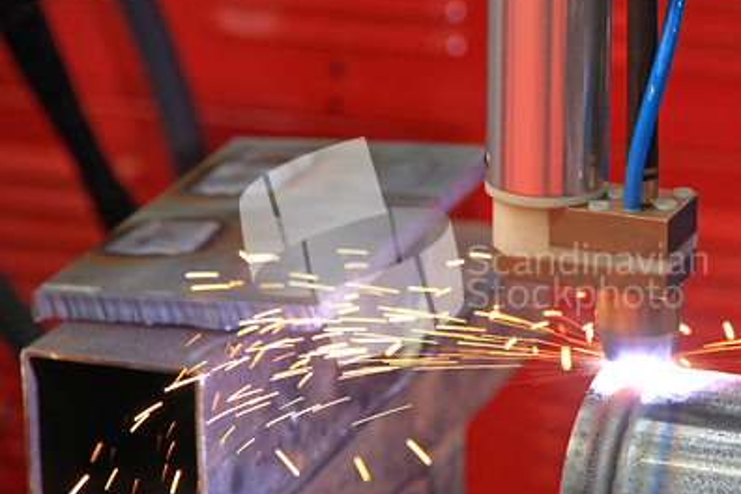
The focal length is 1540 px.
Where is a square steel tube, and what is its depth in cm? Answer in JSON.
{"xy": [176, 431], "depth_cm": 74.0}
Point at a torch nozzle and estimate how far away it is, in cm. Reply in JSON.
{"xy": [639, 324], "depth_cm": 63.1}
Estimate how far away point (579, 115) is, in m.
0.593
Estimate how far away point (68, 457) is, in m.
0.706
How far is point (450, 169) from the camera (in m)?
0.867
